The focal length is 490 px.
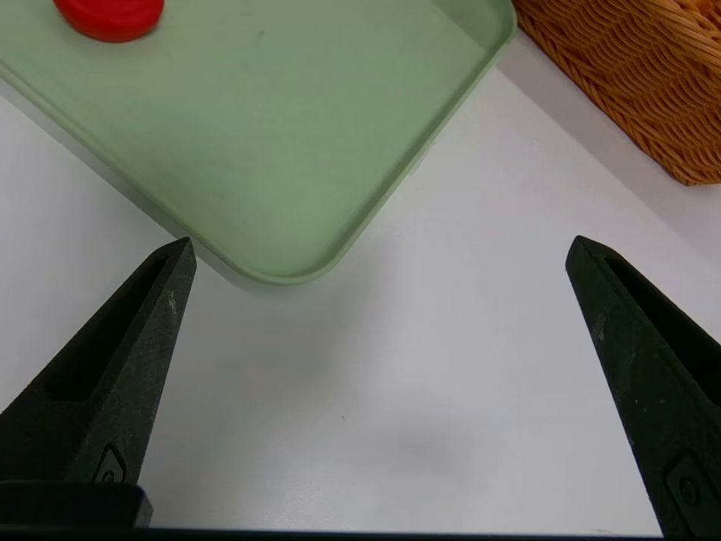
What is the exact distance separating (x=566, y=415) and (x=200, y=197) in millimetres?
219

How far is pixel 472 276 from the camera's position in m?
0.27

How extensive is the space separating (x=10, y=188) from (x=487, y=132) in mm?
254

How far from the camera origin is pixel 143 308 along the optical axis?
91 mm

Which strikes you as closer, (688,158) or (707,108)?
(707,108)

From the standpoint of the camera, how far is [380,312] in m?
0.24

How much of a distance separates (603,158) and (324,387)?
0.823 ft

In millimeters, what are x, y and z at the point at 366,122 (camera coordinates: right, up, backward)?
(3, 82, -270)

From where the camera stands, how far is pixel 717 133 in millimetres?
305

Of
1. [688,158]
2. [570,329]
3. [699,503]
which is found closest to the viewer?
[699,503]

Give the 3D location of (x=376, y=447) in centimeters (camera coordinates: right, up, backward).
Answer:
(0.7, -8.0, -22.1)

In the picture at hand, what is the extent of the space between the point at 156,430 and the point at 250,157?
13.2 centimetres

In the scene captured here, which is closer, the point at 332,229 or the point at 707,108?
the point at 332,229

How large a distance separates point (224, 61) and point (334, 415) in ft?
0.60

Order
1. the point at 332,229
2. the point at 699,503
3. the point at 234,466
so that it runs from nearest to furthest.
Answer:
the point at 699,503, the point at 234,466, the point at 332,229

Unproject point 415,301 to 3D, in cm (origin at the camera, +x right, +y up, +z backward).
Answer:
(2.8, -1.6, -25.1)

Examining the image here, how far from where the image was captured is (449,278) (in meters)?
0.26

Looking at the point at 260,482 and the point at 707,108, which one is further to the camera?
the point at 707,108

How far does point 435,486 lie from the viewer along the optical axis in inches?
8.90

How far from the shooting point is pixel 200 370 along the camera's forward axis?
202mm

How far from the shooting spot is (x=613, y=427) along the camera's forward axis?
27.4 centimetres

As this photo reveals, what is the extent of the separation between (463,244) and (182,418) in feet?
0.55

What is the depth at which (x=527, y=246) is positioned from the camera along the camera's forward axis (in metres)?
0.29
